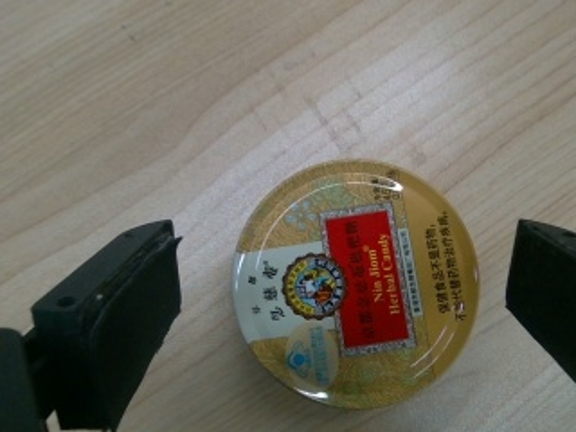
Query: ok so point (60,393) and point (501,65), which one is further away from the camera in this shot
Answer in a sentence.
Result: I think point (501,65).
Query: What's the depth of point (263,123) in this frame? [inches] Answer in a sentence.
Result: The depth is 5.7 inches.
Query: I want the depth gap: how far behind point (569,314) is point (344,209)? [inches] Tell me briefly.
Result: Just about 1.6 inches.
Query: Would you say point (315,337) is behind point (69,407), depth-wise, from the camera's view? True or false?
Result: True.
